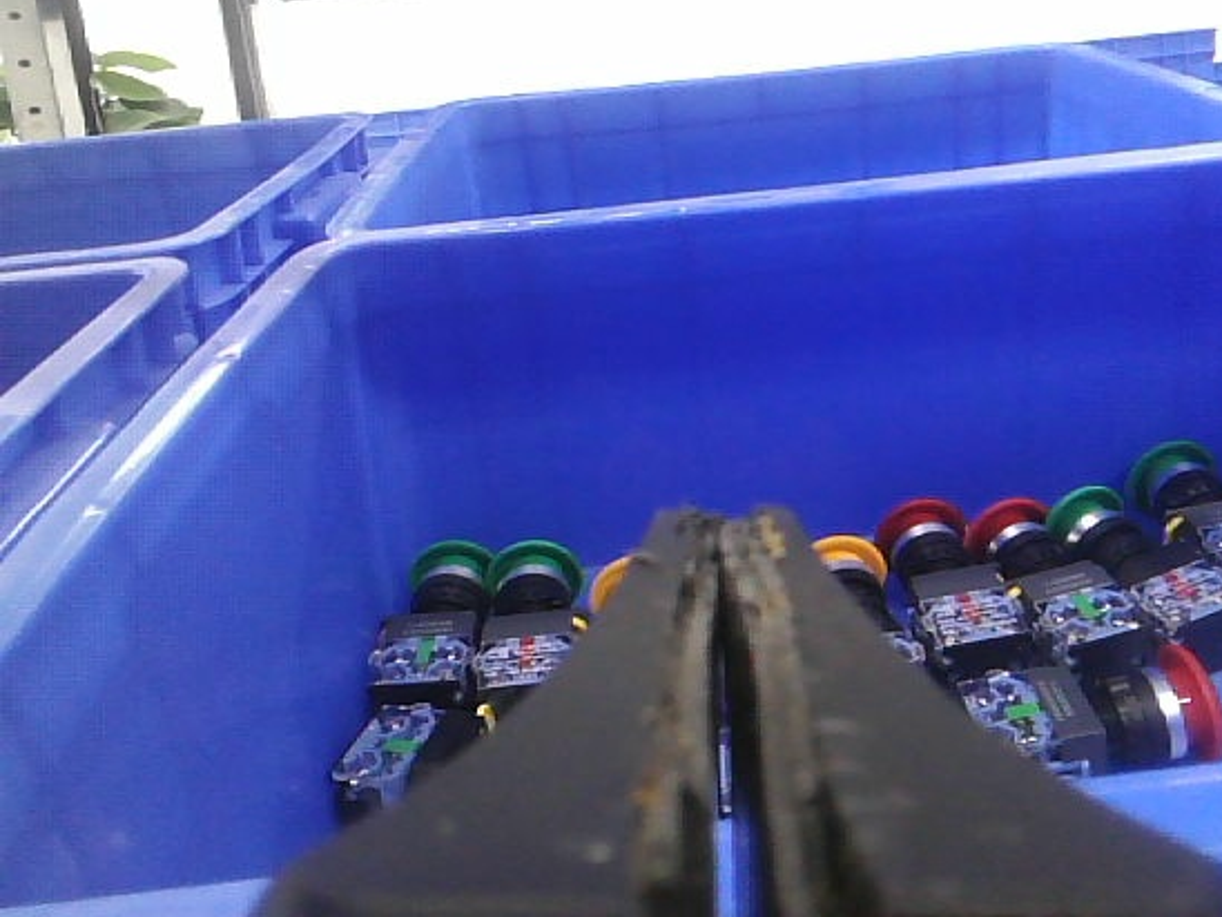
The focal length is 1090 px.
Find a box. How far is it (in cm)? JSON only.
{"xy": [993, 108], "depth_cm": 74.9}
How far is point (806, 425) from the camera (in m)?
0.458
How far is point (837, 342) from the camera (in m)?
0.446
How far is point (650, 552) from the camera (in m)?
0.106
